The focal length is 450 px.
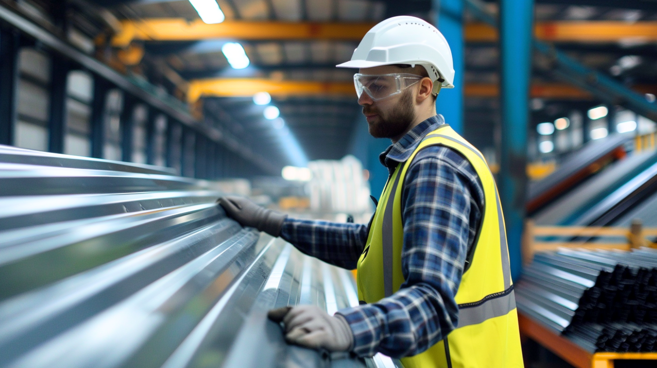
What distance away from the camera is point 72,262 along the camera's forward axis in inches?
33.7

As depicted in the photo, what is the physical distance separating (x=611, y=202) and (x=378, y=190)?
452 centimetres

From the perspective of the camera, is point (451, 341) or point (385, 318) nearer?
point (385, 318)

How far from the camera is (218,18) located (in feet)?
24.7

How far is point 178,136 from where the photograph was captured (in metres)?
13.2

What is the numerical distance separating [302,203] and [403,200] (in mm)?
8426

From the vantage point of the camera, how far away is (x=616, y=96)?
28.3 feet

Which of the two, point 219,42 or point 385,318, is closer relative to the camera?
point 385,318

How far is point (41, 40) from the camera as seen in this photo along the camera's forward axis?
5137mm

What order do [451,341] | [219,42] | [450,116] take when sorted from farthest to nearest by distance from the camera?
[219,42] → [450,116] → [451,341]

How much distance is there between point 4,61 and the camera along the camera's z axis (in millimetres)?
4887

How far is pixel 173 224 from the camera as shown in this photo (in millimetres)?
1382

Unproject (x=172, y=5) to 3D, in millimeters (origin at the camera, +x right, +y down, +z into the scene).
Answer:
(-2635, -3015, 7516)

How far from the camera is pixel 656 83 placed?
12750mm

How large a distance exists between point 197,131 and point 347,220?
1114 centimetres

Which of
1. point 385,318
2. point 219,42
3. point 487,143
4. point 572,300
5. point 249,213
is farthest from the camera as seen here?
point 487,143

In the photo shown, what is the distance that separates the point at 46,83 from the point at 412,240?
6.98m

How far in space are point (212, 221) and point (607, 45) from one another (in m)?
11.4

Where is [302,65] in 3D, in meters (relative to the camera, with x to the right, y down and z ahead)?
(-0.67, -2.99, 11.27)

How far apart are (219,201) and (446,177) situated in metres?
1.22

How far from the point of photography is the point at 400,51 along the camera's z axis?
145cm

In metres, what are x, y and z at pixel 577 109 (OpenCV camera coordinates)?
(9.28, -2.76, 16.59)

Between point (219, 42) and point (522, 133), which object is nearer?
point (522, 133)
